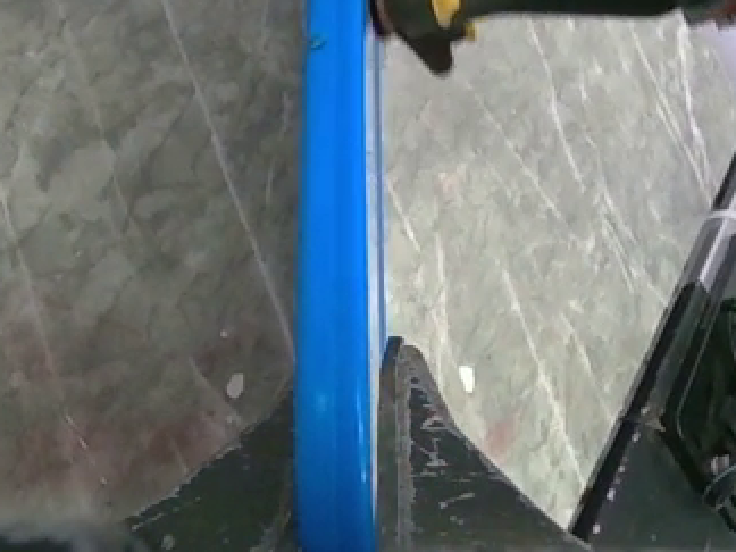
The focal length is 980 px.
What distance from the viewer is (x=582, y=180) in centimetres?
47.7

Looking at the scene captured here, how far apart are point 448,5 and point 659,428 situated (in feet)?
0.860

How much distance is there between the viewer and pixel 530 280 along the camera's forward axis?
0.414m

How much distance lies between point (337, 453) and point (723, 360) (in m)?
0.447

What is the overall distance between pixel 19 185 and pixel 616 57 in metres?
0.390

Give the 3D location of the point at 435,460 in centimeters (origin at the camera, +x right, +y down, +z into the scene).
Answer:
(0.7, 1.8, 9.6)

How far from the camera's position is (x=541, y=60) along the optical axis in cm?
48.6

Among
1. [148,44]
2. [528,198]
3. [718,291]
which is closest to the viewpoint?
[148,44]

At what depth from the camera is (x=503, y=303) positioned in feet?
1.293

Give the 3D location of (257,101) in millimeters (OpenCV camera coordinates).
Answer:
(-37, -59, 332)

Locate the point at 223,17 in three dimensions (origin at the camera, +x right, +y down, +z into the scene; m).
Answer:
(-0.048, -0.088, 0.333)

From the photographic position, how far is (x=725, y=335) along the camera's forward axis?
500 millimetres

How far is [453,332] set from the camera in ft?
1.201

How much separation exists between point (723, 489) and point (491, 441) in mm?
157

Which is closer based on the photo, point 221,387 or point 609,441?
point 221,387

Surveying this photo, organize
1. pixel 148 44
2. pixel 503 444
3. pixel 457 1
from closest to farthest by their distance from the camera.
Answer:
pixel 457 1
pixel 148 44
pixel 503 444

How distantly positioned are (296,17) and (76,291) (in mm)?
150

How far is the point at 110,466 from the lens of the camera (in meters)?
0.251

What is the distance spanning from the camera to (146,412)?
0.866 ft

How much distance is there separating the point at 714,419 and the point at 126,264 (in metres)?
0.313

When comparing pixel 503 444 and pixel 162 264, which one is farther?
pixel 503 444

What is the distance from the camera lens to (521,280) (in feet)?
1.341

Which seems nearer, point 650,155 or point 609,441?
point 609,441
